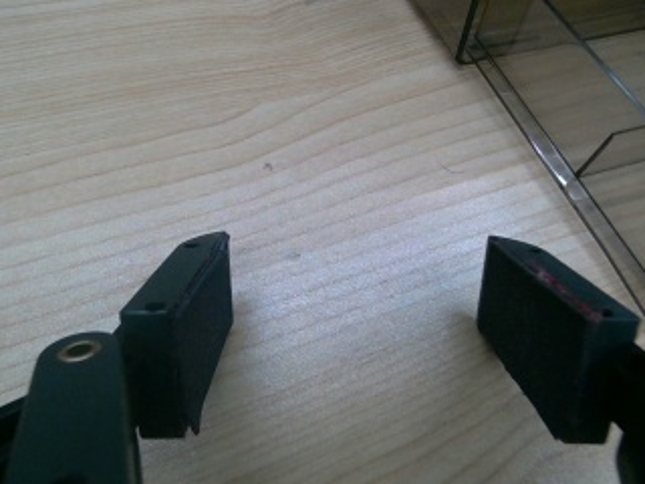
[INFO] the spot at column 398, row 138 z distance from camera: 166 millimetres
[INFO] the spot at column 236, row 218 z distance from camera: 144 millimetres
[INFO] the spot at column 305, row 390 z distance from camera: 121 millimetres
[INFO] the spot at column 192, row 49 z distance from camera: 181 millimetres
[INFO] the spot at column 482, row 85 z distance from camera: 179 millimetres
